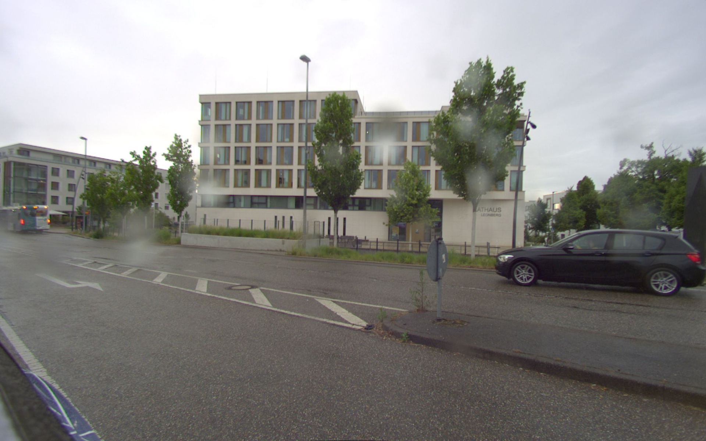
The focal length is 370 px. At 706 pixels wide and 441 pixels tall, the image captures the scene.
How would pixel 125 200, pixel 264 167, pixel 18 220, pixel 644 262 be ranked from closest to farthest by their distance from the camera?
pixel 644 262 → pixel 125 200 → pixel 18 220 → pixel 264 167

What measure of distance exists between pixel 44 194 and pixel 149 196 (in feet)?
228

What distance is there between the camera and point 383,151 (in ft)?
168

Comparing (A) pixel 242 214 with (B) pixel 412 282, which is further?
(A) pixel 242 214

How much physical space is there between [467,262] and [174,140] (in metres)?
21.2

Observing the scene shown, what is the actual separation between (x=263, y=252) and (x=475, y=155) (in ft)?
38.1

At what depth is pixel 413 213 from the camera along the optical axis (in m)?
27.9

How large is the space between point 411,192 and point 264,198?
31.7 metres

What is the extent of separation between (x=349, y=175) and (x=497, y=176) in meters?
6.87

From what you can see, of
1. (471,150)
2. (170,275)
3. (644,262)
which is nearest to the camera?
(644,262)

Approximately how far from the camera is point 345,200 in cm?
1830

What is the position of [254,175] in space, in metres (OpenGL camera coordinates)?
(-13.68, 6.20, -54.02)

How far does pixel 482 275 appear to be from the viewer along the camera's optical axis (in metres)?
11.4

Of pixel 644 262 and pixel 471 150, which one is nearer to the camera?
pixel 644 262

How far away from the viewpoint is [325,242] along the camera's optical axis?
2155cm

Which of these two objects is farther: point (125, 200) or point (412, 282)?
point (125, 200)

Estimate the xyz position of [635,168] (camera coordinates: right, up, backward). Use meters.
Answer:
(44.00, 7.48, -56.00)

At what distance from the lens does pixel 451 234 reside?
169 feet

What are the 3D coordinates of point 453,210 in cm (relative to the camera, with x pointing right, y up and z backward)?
(1495, 120, -5155)

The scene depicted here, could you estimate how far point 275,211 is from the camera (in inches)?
2111

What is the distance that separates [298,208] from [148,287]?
44.4 meters

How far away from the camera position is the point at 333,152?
58.2ft

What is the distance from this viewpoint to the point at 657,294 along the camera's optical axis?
25.9 ft
